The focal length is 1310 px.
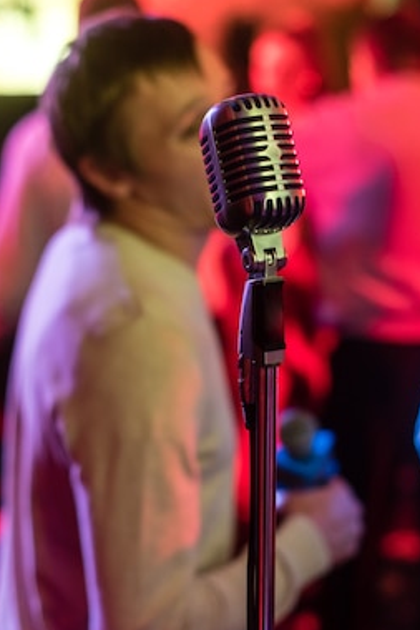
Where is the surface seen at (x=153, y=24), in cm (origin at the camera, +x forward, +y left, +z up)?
(144, 6, 32)

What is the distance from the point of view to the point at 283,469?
163 cm

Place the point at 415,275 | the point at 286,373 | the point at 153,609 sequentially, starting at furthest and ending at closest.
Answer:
the point at 286,373 > the point at 415,275 > the point at 153,609

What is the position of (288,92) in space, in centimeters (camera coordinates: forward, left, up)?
(460, -27, 78)

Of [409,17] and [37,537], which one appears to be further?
[409,17]

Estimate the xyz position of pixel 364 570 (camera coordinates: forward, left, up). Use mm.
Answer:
(3049, -360, -597)

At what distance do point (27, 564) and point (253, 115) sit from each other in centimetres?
68

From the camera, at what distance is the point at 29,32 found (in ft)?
19.2

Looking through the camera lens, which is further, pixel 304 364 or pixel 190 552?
pixel 304 364

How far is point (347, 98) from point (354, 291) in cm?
50

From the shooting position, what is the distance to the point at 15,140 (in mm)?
3662

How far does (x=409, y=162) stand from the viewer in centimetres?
313

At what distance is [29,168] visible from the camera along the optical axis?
3076 millimetres

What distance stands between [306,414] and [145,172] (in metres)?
0.48

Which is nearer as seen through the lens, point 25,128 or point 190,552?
point 190,552

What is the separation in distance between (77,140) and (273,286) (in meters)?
0.53

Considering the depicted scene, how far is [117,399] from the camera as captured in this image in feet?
4.18

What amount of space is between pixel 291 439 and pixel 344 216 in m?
1.61

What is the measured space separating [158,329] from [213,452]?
17cm

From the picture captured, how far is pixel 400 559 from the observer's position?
13.6ft

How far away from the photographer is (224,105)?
965mm

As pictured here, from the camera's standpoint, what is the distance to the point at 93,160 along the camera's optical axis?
144cm

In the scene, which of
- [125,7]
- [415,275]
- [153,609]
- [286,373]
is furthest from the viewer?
[286,373]
